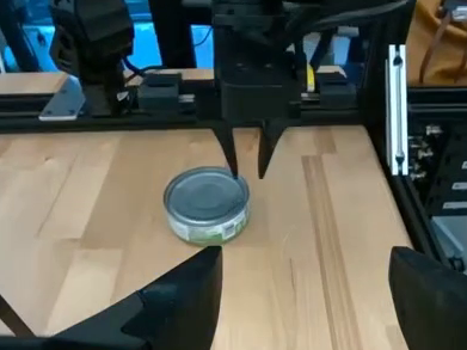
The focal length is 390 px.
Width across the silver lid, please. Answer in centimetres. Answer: 8.4 centimetres
